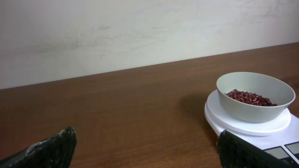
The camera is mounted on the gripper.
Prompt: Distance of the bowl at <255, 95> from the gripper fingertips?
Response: Approx. 11 in

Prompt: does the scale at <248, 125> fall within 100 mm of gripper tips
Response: No

